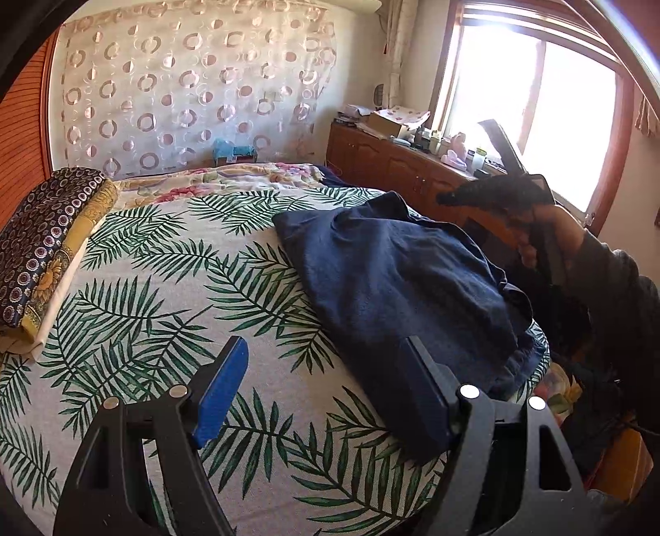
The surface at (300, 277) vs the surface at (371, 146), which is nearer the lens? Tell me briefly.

Looks like the surface at (300, 277).

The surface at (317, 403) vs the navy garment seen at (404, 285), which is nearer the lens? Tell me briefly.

Looks like the surface at (317, 403).

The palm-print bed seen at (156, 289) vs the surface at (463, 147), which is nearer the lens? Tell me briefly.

Looks like the palm-print bed seen at (156, 289).

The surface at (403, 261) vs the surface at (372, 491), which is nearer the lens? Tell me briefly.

Looks like the surface at (372, 491).

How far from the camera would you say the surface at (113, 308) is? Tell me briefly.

18.9 cm from the camera.

